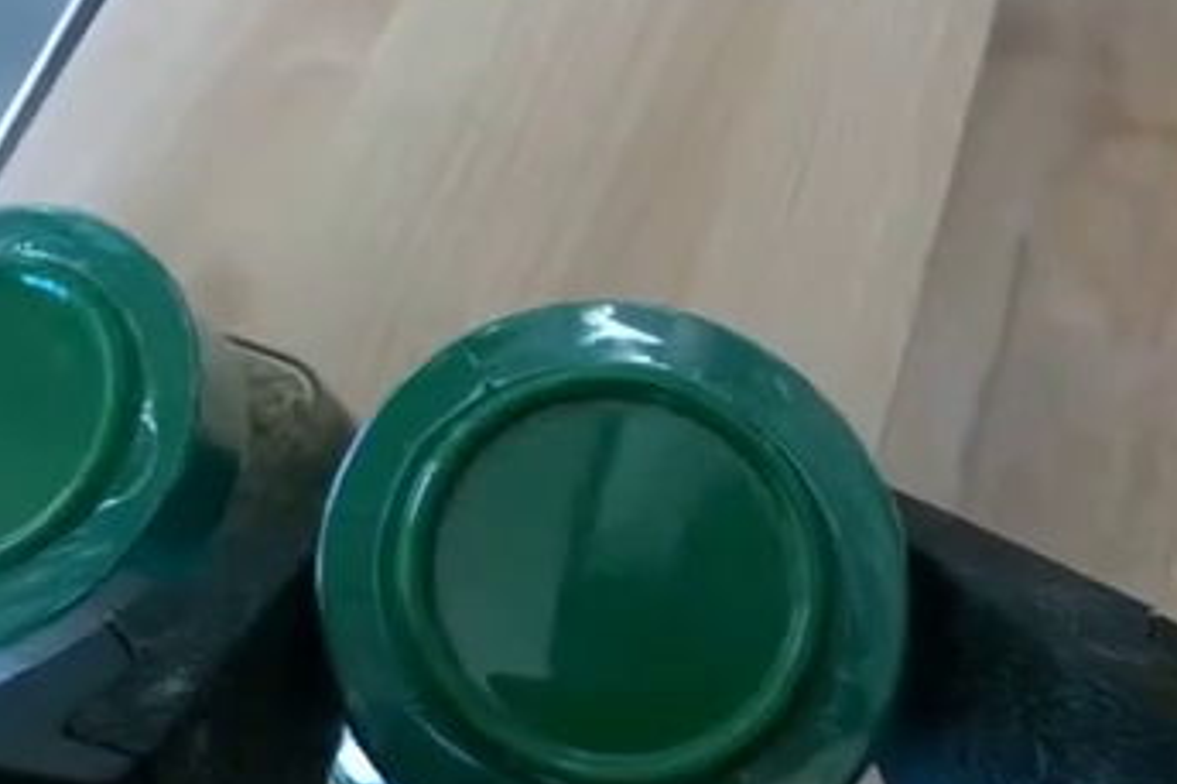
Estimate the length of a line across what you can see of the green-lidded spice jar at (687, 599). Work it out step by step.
True span ≈ 4.4 cm
Edge pixels: (319, 599), (904, 599)
Span in the image = 904 - 319 = 585 px
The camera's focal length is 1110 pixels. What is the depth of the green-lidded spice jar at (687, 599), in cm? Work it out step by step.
Depth = focal length × true span / span in the image = 1110 × 4.4 / 585 = 8.3 cm
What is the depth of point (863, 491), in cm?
8.5
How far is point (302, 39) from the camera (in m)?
0.253
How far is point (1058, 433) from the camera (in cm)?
23.5
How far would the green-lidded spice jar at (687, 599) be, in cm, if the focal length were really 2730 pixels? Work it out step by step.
Depth = focal length × true span / span in the image = 2730 × 4.4 / 585 = 20.5 cm
